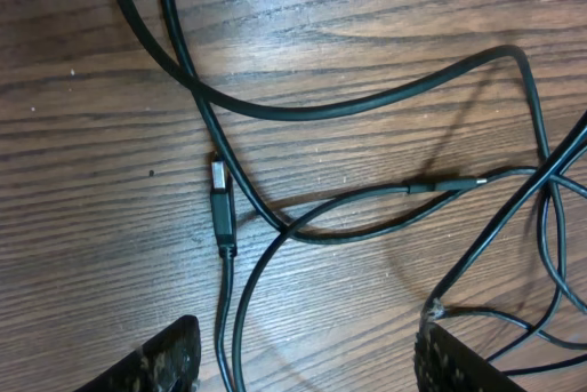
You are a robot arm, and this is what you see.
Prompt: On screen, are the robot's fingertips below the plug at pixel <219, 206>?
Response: Yes.

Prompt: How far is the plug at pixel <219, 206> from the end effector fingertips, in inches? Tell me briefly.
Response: Measured from the fingertips, the plug at pixel <219, 206> is 3.3 inches away.

